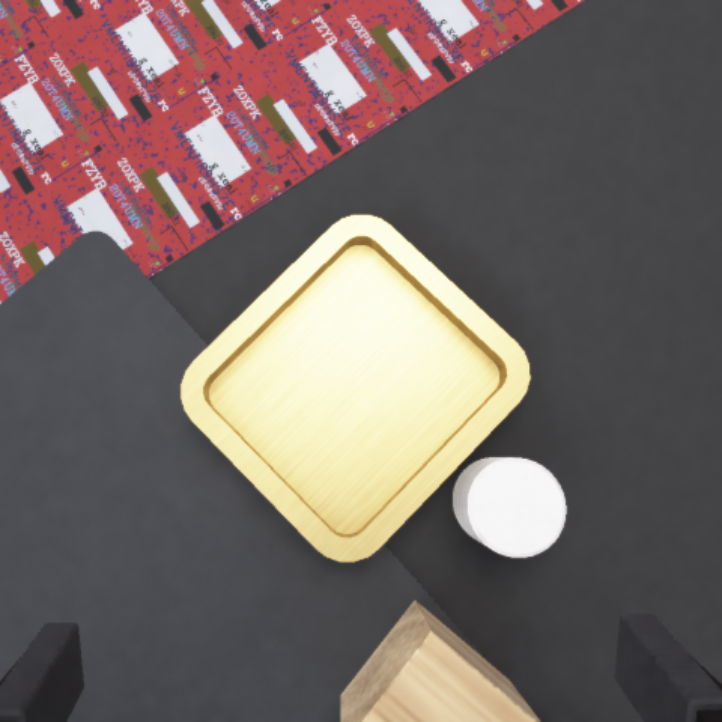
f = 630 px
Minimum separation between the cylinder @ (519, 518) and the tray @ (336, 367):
0.5cm
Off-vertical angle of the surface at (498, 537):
88 degrees
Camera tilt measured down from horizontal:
81 degrees
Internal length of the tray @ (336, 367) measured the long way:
8.3cm
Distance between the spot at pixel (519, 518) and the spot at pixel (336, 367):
8.1cm
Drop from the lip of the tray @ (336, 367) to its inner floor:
1.0cm
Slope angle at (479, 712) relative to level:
0 degrees
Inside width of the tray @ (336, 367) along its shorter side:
7.5cm
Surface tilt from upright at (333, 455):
90 degrees
